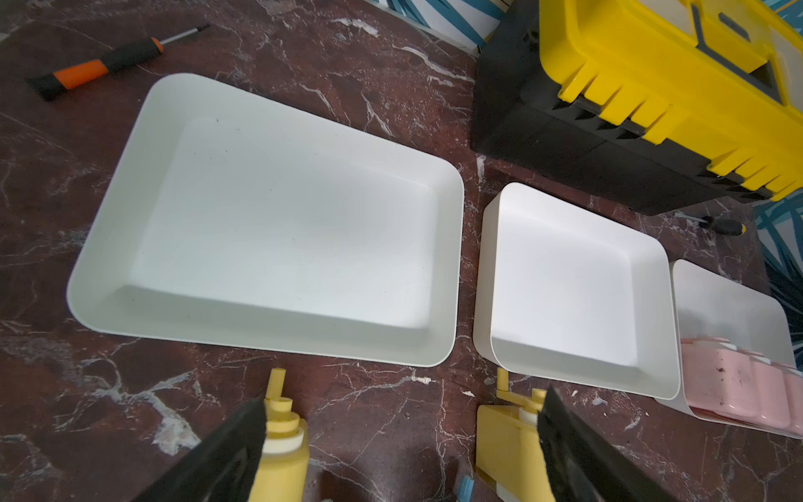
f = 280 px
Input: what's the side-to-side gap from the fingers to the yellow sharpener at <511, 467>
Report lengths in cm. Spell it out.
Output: right: nine centimetres
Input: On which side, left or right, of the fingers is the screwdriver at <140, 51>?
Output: left
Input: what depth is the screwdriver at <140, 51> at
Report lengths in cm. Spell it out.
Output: twenty-four centimetres
